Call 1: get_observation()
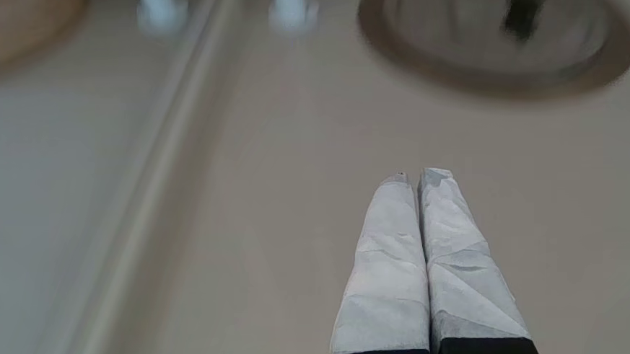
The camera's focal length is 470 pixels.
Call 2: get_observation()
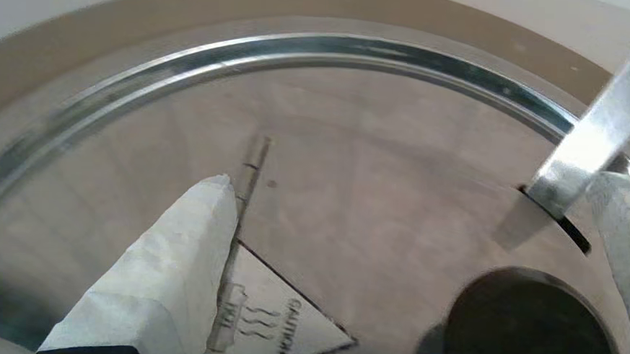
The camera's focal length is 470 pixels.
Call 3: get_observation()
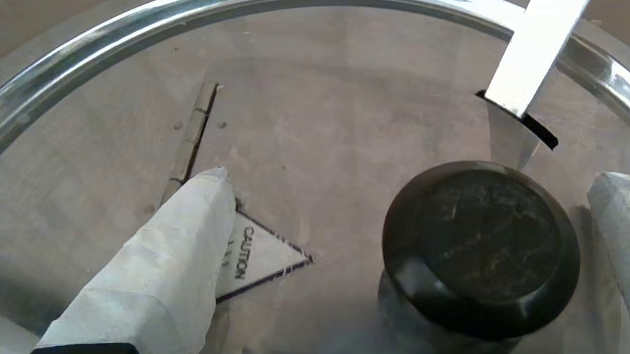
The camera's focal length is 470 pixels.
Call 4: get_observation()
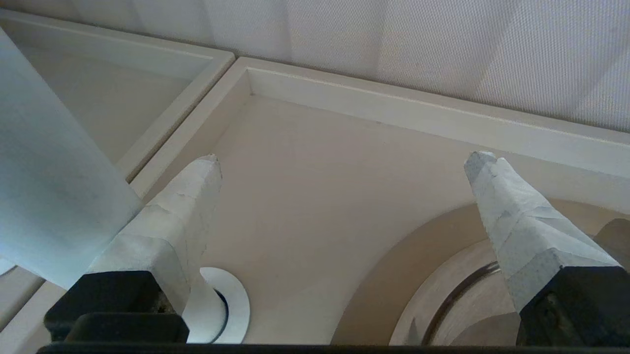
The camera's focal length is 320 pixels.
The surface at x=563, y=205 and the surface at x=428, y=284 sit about 13.0 cm from each other.
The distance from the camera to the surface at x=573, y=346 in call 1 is 28.4 cm.
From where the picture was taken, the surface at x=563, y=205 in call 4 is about 23.7 cm away.
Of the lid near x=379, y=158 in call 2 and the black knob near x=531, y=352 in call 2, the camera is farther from the lid.
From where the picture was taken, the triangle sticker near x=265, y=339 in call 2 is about 11.8 cm away.
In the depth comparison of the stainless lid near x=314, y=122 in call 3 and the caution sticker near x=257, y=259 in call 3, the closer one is the caution sticker.
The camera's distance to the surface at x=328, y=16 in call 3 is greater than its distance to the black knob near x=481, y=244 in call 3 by 8.3 cm.
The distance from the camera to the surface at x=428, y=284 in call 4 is 19.7 cm.
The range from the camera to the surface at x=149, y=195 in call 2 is 14.3 cm.
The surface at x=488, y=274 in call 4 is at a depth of 20.8 cm.
